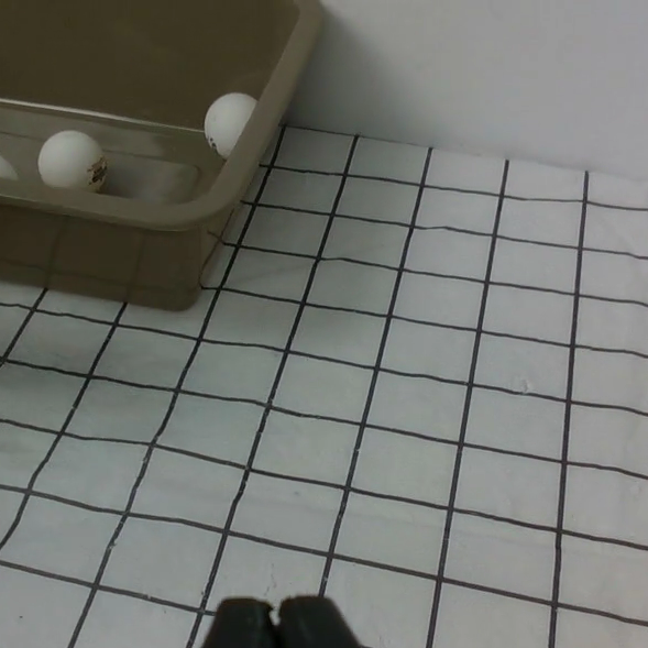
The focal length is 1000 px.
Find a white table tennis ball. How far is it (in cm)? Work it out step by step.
Pixel: (72, 163)
Edge pixels: (39, 157), (107, 162)
Size in the image = sqrt((107 - 39)**2 + (162 - 157)**2) = 68 px
True size ~ 4.0 cm
Depth = focal length * true size / size in the image = 1000 * 4.0 / 68 = 58.8 cm
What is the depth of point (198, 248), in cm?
49.8
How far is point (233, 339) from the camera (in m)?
0.530
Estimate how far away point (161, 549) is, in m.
0.444
